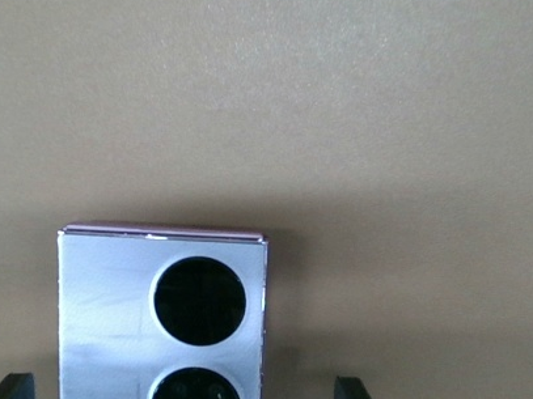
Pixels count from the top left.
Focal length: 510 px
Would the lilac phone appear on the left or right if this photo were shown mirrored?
right
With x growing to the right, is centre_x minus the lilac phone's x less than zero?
no
